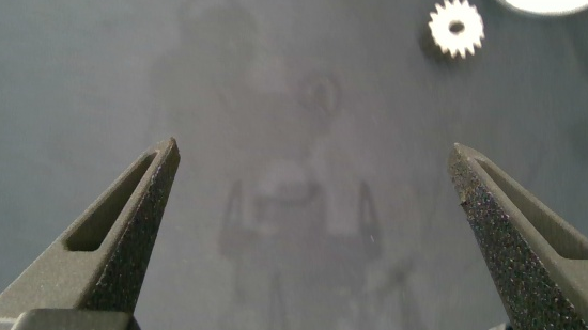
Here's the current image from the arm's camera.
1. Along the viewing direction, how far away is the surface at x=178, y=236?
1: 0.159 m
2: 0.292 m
2
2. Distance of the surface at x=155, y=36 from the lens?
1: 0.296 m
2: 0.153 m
1
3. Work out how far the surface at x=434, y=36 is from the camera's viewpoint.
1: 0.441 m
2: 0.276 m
2
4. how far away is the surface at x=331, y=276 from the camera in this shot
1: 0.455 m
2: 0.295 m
2
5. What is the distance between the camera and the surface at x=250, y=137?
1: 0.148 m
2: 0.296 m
2
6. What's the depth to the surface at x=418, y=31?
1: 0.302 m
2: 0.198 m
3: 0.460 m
1
